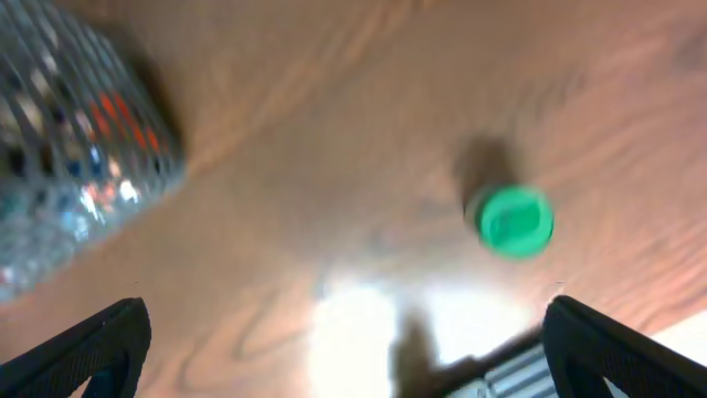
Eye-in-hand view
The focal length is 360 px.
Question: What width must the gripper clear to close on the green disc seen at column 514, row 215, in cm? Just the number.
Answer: 6.8

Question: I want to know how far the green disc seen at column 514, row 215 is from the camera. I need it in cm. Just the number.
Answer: 32.7

